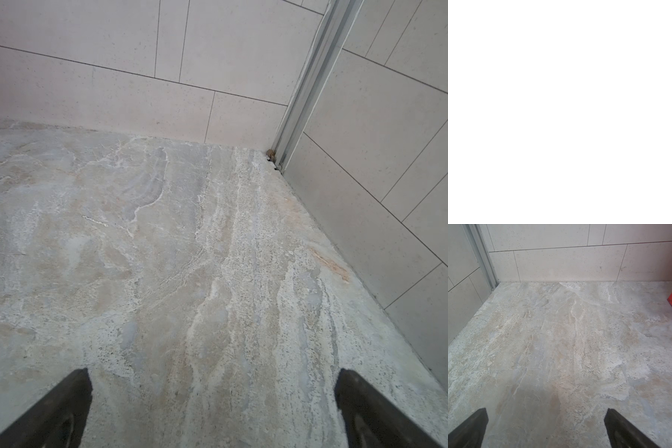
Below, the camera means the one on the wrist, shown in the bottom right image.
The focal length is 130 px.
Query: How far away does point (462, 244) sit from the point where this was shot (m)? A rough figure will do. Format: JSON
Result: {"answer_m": 0.28}
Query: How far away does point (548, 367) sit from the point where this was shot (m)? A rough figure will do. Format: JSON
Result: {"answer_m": 0.19}
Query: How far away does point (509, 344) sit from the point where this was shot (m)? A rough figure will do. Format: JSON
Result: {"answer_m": 0.22}
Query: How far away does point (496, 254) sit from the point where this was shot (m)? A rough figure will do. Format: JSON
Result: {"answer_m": 0.37}
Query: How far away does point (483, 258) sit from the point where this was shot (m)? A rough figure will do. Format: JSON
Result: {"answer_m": 0.33}
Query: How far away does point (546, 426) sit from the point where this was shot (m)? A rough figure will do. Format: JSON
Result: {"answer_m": 0.14}
